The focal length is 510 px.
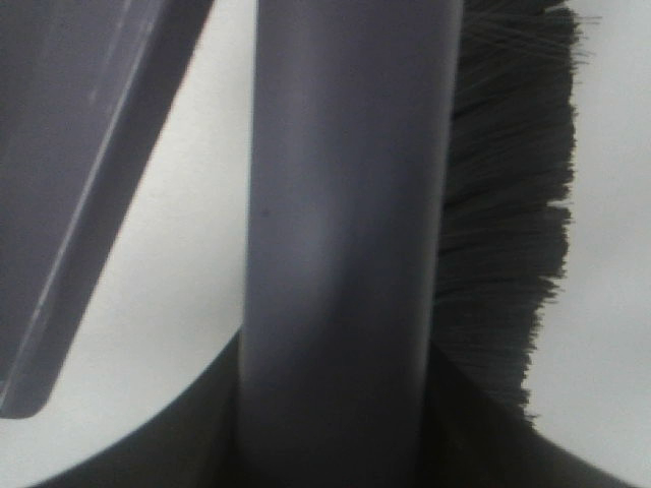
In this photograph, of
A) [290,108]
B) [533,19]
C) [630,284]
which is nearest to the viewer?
[290,108]

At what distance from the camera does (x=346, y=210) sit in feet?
0.252

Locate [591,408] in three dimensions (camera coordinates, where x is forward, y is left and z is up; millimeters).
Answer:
(148, -77, -53)

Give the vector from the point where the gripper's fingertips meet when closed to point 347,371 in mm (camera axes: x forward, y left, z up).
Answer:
(-41, -3, 9)

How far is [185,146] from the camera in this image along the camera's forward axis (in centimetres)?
12.4

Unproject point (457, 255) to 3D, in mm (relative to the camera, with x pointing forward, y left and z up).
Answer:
(133, -34, -8)

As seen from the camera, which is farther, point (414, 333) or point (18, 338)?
point (18, 338)

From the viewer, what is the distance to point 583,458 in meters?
0.152

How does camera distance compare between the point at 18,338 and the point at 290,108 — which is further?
the point at 18,338

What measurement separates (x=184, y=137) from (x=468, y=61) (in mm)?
70

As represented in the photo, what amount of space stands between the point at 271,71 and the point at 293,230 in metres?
0.025

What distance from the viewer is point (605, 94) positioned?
129mm

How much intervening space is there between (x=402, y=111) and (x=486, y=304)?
0.256 ft

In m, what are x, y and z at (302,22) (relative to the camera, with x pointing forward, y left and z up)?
(0.076, 0.003, 0.030)

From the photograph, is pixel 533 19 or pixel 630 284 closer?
pixel 533 19

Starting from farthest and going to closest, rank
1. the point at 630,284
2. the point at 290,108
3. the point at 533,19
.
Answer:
the point at 630,284
the point at 533,19
the point at 290,108

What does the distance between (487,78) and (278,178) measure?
0.069 metres

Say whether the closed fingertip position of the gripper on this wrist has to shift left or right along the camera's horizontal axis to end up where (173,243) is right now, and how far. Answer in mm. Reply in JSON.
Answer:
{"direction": "left", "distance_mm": 39}

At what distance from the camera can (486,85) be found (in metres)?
0.123

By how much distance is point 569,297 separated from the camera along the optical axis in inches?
5.53

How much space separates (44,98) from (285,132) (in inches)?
2.73

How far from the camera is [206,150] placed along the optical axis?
125 mm

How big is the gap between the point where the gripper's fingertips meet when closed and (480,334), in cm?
4.6

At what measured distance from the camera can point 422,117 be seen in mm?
80

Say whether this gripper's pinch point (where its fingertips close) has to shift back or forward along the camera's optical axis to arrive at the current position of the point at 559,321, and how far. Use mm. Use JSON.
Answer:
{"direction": "forward", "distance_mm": 21}

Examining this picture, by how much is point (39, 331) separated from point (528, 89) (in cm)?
13.5

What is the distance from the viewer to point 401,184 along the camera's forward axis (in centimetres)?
7.9
